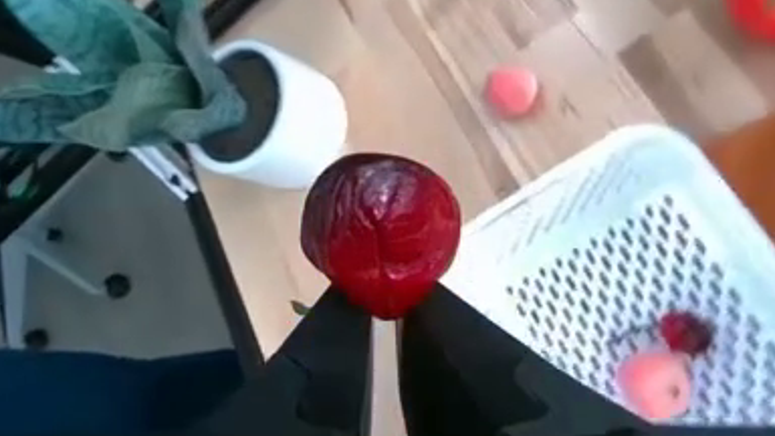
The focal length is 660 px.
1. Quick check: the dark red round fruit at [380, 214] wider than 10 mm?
yes
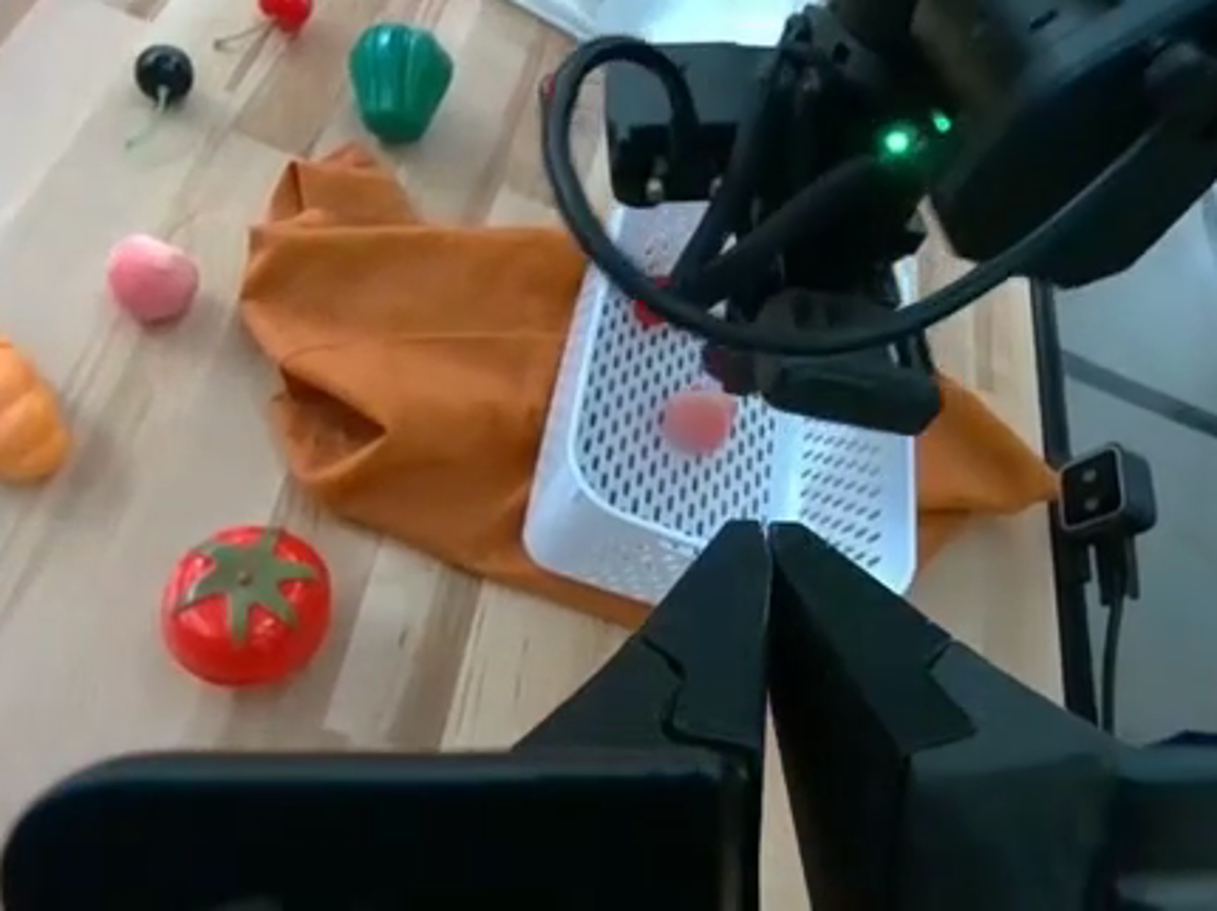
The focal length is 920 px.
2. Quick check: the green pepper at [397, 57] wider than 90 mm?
no
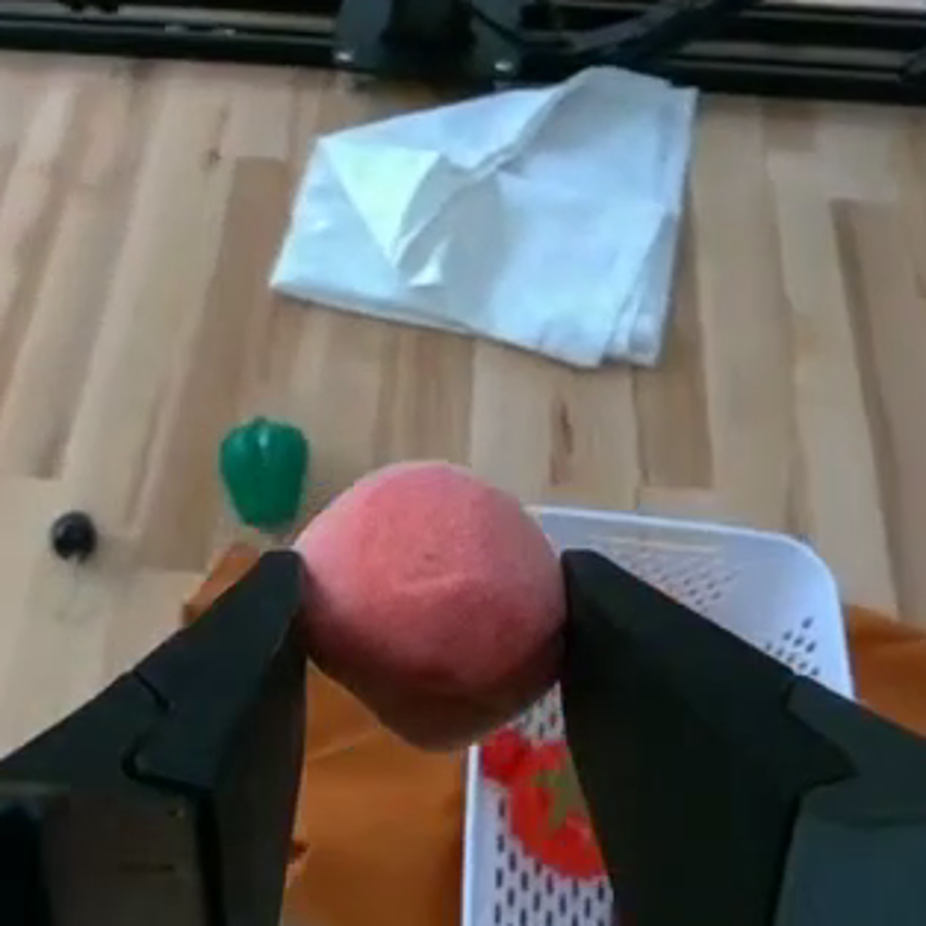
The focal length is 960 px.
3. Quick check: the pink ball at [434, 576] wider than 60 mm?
no
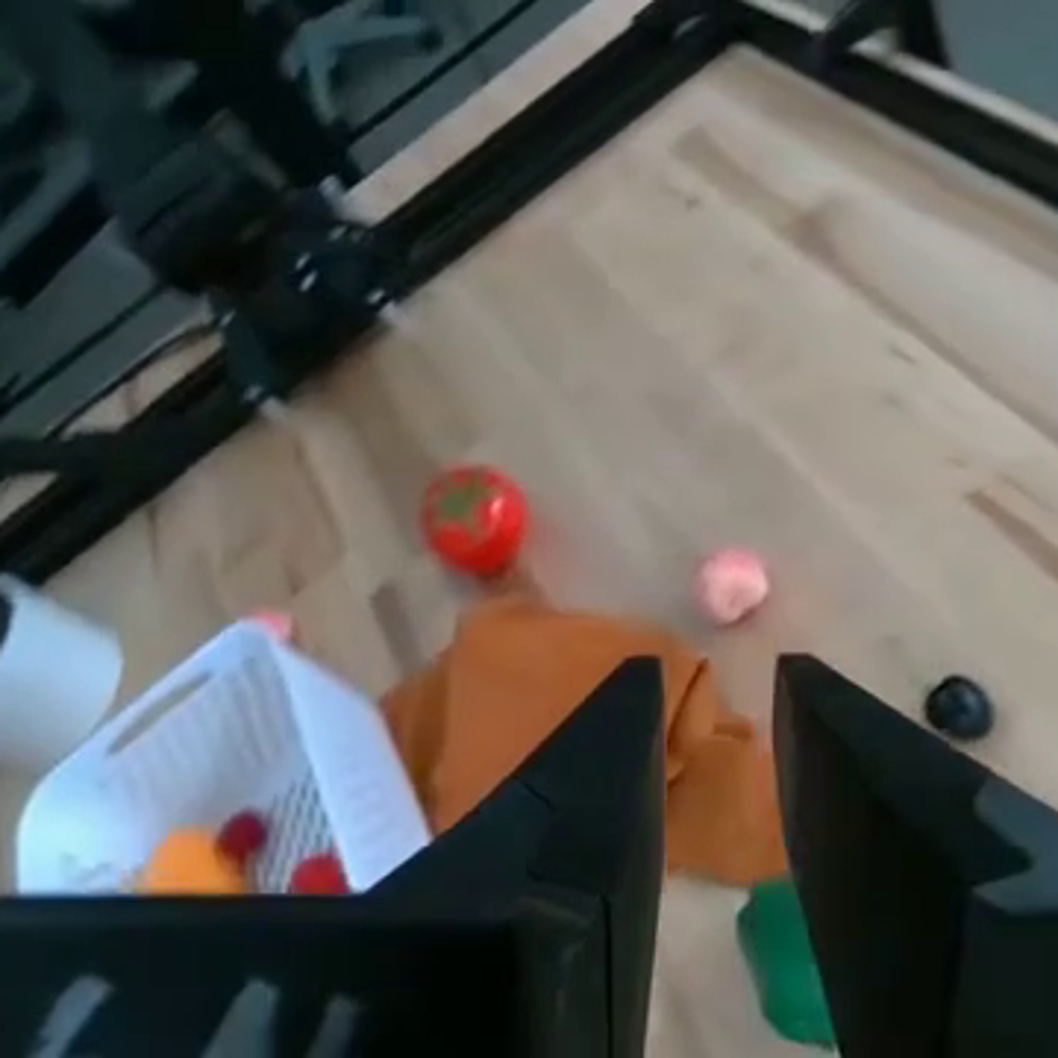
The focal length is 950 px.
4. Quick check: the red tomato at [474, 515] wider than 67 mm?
no
